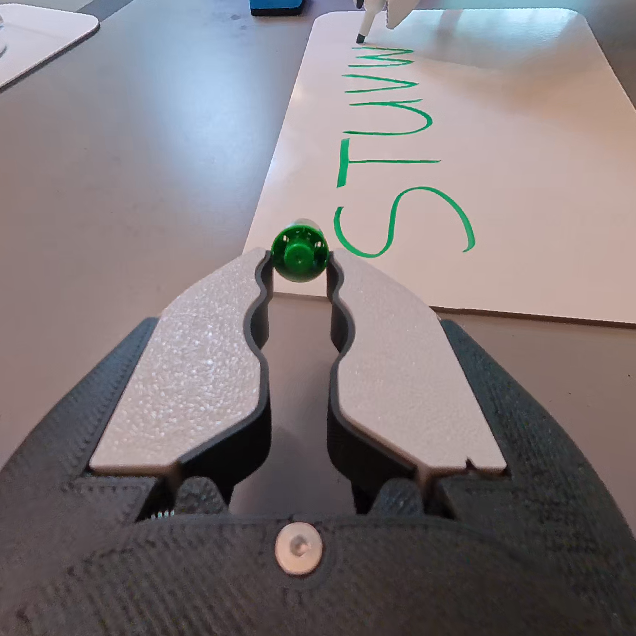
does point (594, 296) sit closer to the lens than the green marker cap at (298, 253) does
no

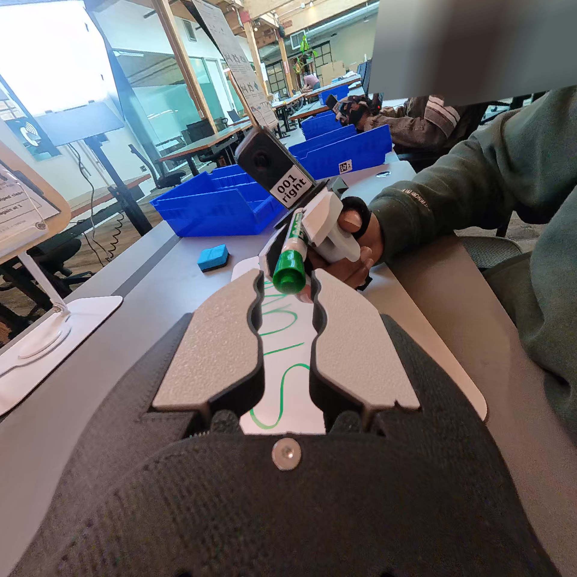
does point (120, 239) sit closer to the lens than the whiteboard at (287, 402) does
no

